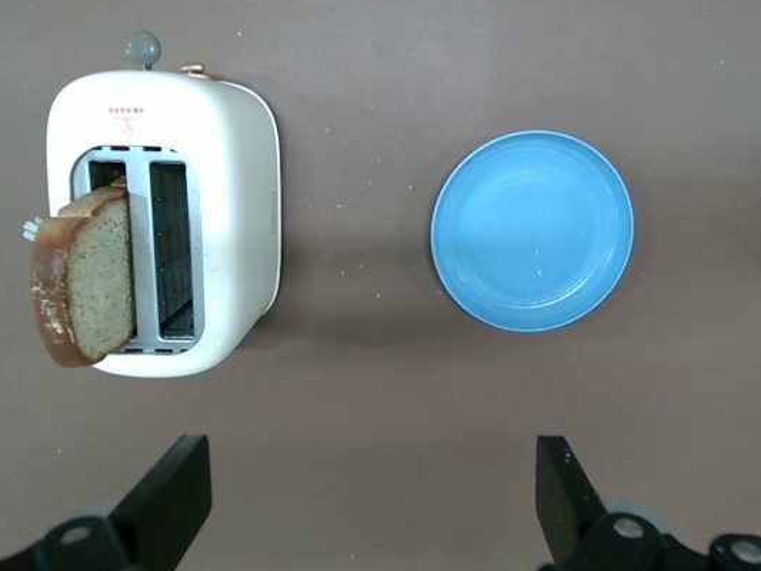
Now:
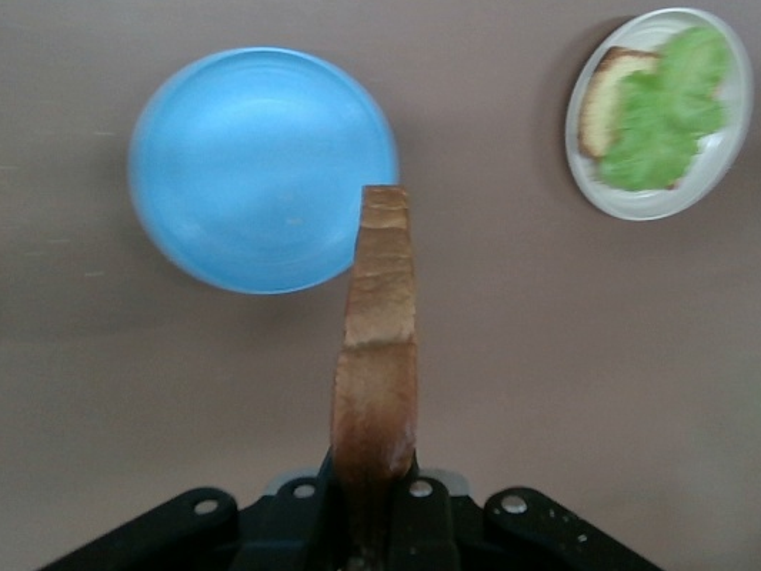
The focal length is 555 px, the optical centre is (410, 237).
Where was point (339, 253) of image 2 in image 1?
[570, 305]
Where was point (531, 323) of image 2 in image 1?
[741, 400]
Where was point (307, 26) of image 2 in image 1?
[573, 118]
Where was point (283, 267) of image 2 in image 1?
[525, 311]
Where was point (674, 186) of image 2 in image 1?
out of view
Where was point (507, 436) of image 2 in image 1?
[706, 515]
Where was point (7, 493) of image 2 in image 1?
[278, 467]
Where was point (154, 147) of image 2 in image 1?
[447, 201]
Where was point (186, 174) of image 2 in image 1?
[464, 225]
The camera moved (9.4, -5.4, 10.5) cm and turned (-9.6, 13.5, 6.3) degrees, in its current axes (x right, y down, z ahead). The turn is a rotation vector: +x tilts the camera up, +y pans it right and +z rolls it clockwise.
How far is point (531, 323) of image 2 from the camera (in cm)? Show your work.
Same point in image 1: (741, 400)
Lens distortion: small
Without the rotation = (741, 400) rotated by (9.6, -13.5, -6.3) degrees = (585, 266)
Shift in y = 266 - 323 = -57 px
Pixels from centre = 266 - 237 = 29 px
Depth = (focal length * move down - pixels from centre * move ahead) / shift = (555 * (-5.4) - 29 * 10.5) / (-57) = (-2997 - 304.5) / (-57) = -3301.5 / (-57) = 57.9 cm
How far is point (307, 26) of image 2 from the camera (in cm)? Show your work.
Same point in image 1: (573, 118)
Lens distortion: small
Without the rotation = (573, 118) rotated by (9.6, -13.5, -6.3) degrees = (423, 12)
Shift in x = 423 - 307 = 116 px
Pixels from centre = 423 - 410 = 13 px
Depth = (focal length * move right - pixels from centre * move ahead) / shift = (555 * 9.4 - 13 * 10.5) / 116 = (5217 - 136.5) / 116 = 5080.5 / 116 = 43.8 cm
